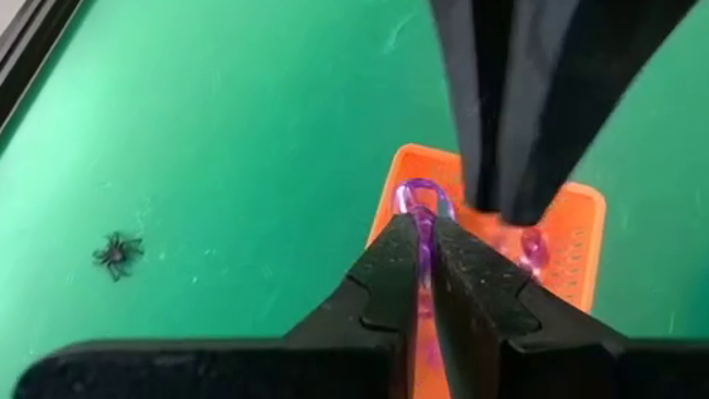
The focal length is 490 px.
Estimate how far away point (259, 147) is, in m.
0.342
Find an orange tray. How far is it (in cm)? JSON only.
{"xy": [573, 221], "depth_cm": 26.8}
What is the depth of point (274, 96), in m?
0.357
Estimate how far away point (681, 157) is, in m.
0.310
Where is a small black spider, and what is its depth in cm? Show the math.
Pixel: (114, 257)
Opposite edges: (107, 268), (130, 239)
Span in the image = √((130 - 107)² + (268 - 239)²) = 37 px
True span ≈ 2.4 cm
Distance = focal length · true span / span in the image = 490 · 2.4 / 37 = 31.8 cm
